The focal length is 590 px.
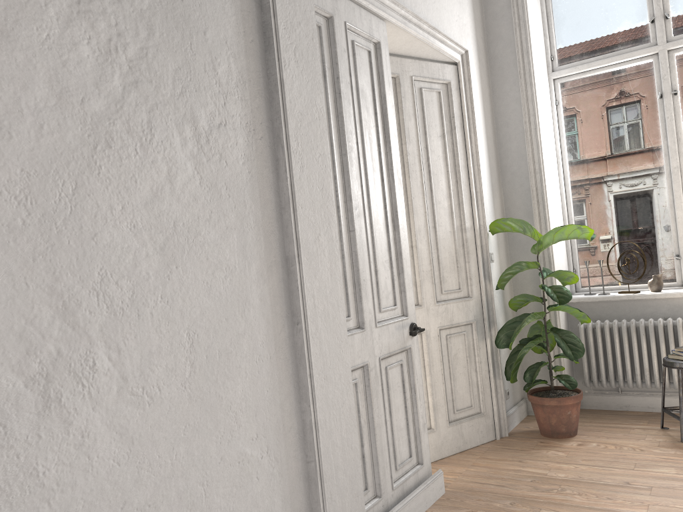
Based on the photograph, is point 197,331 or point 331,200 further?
point 331,200

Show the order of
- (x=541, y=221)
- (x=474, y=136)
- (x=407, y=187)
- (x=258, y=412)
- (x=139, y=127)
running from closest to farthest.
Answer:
(x=139, y=127)
(x=258, y=412)
(x=407, y=187)
(x=474, y=136)
(x=541, y=221)

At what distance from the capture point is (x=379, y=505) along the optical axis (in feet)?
9.75

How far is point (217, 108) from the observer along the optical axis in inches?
87.8

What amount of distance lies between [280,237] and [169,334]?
2.30ft

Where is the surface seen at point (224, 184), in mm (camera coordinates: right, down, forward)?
(-440, -289, 2224)

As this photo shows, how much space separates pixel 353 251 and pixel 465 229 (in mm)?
1604

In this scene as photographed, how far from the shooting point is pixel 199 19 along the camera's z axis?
2.19 meters

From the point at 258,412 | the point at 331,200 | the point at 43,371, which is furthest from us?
the point at 331,200

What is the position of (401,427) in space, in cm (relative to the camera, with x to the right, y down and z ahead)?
(33, 92, 327)

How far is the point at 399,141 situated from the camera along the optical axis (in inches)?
161

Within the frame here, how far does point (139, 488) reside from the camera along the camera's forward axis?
1797mm

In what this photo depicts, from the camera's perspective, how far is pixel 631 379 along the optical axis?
4605mm

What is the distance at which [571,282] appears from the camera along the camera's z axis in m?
4.61

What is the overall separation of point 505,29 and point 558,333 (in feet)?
8.31

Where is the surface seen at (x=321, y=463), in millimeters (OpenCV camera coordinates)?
(-85, 873, 2548)

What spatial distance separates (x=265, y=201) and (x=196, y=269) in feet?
1.58

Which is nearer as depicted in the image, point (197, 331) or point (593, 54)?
point (197, 331)

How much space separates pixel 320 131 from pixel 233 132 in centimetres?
61

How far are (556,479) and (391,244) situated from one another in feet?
5.66

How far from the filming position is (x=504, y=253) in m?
4.91

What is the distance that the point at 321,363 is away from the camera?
2.64 meters

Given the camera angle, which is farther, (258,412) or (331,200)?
(331,200)
